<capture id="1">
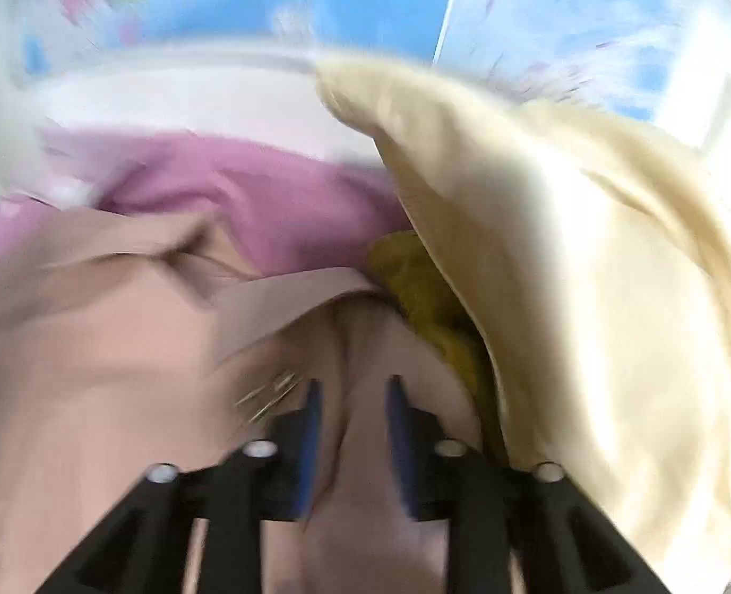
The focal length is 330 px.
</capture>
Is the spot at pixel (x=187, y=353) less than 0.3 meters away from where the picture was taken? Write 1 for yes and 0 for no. 1
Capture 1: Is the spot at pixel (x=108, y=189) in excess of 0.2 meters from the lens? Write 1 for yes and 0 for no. 1
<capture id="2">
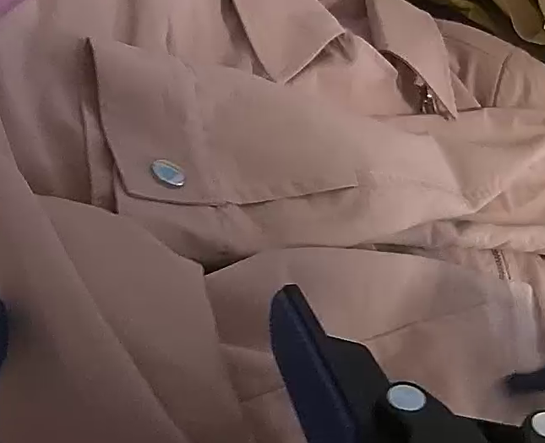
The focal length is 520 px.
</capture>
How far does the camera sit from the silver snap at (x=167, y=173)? about 0.190 meters
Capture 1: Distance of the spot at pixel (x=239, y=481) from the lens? about 0.057 meters
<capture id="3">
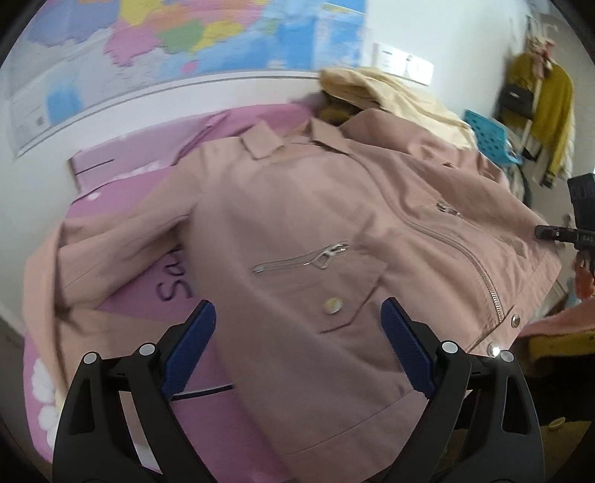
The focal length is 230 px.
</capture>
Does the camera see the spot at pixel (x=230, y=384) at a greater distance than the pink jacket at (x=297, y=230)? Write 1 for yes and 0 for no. 0
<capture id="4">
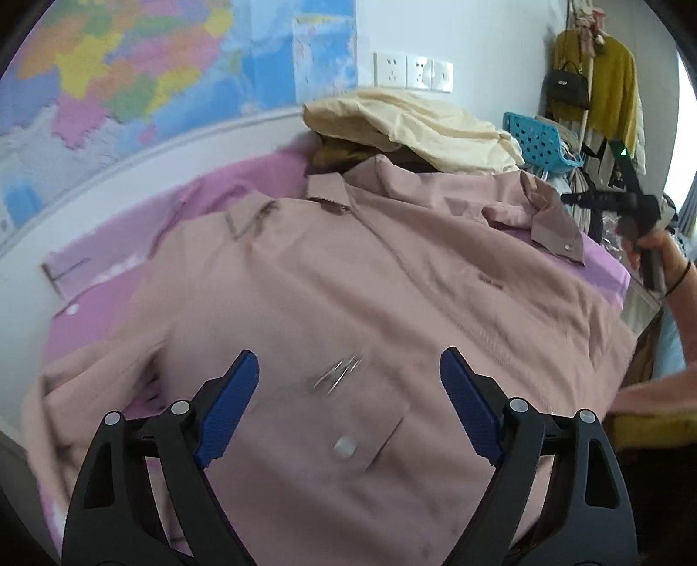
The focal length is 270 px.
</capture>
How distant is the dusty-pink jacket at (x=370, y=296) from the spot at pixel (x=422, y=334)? about 0.064 meters
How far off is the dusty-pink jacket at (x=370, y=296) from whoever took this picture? about 0.267 meters
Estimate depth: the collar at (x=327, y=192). about 0.401 meters
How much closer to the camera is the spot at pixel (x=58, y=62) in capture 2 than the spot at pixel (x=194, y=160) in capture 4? 0.188 meters
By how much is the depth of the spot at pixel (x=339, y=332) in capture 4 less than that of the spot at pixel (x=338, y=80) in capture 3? 0.136 meters
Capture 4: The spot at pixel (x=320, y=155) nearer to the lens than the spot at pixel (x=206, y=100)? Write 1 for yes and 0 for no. 0
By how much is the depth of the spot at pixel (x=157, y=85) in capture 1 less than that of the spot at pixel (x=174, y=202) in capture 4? 0.188 meters
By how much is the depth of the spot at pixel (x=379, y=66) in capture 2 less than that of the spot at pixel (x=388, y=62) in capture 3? 0.127 meters
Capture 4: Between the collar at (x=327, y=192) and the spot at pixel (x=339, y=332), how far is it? about 0.246 meters
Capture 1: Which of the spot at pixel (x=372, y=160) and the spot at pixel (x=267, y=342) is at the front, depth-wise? the spot at pixel (x=267, y=342)
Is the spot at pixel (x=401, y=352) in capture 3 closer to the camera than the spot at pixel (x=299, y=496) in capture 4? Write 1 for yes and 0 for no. 1
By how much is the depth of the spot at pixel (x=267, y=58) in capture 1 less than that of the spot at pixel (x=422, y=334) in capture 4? 0.066 meters
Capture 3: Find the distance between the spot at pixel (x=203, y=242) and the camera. about 0.227 meters
